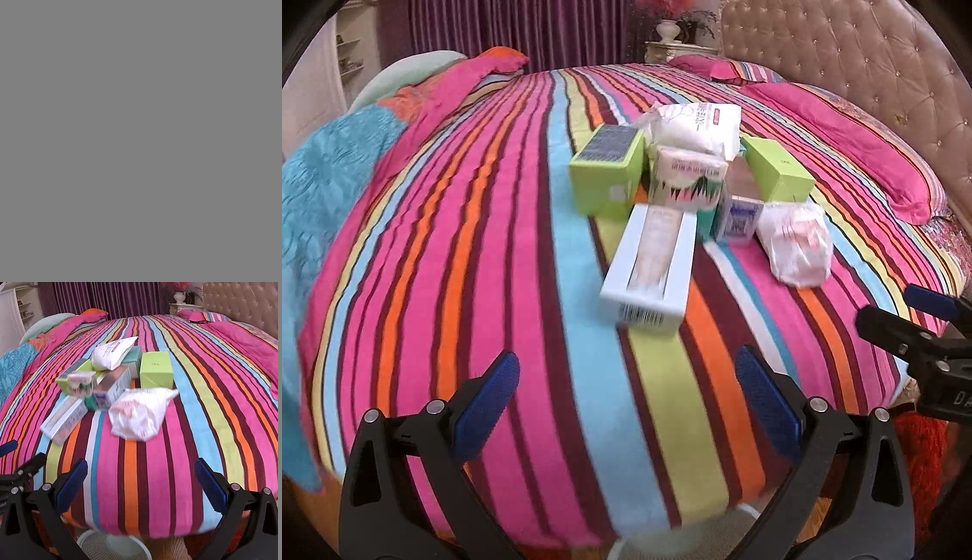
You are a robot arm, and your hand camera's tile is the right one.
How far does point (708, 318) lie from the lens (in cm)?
16.8

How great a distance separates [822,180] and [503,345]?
1.481 ft

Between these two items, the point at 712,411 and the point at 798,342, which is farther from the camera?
the point at 798,342

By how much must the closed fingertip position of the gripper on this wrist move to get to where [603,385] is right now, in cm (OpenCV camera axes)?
(-1.3, 2.4, 1.2)

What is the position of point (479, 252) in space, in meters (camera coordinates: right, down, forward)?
(-0.127, -0.026, 0.204)

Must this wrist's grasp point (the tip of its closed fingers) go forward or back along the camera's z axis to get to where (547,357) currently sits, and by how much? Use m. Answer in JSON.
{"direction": "forward", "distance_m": 0.021}

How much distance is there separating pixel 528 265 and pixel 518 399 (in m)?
0.101

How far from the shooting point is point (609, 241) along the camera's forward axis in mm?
209

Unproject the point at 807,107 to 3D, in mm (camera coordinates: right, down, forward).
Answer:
(513, -496, 497)

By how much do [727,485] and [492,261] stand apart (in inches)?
9.10

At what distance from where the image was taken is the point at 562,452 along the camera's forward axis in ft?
0.397

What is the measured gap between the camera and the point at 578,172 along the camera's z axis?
19.4 cm

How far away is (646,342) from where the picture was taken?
6.22 inches

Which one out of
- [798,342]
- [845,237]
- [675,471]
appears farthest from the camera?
[845,237]

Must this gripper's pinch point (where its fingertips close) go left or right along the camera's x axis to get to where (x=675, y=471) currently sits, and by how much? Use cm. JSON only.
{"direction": "right", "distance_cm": 2.7}

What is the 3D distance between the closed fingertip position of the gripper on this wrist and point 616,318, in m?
0.029

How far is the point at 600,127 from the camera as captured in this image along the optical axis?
0.229m

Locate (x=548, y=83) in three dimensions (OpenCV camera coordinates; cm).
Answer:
(-26.9, -67.8, 69.4)

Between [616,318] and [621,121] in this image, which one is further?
[621,121]

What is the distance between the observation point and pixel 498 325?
16.3cm

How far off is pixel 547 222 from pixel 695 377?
0.572 feet

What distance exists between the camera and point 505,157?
0.312 meters

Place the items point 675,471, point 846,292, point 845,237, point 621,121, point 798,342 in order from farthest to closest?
1. point 621,121
2. point 845,237
3. point 846,292
4. point 798,342
5. point 675,471

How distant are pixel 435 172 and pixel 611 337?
14.91 inches

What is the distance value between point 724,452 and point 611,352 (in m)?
0.091

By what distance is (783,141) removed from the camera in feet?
1.272

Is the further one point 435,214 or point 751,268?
point 435,214
